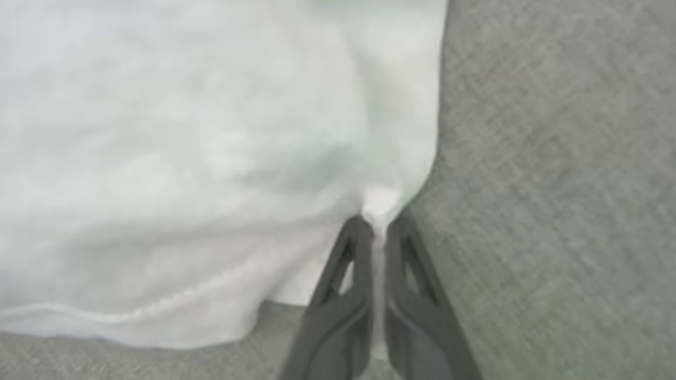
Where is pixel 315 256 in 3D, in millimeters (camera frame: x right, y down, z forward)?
(-5, 14, 104)

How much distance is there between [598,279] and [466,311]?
2.9 centimetres

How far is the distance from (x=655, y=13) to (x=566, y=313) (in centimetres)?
6.6

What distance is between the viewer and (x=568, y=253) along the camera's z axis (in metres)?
0.099

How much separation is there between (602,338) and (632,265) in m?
0.017

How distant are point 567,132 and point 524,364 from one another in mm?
51

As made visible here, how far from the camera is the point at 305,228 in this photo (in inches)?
4.05

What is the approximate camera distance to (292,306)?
107mm

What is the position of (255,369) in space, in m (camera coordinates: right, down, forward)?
(-0.019, 0.040, 0.109)

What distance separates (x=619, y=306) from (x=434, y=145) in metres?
0.053

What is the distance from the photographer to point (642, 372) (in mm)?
99

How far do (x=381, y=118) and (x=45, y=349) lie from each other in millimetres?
96

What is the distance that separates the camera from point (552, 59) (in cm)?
9.8

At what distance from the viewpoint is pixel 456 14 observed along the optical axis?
0.100 meters

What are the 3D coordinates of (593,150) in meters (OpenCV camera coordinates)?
(0.054, -0.008, 0.098)

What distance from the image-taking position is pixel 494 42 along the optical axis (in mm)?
99

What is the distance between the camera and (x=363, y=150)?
98 mm

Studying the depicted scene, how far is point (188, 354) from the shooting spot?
111 millimetres
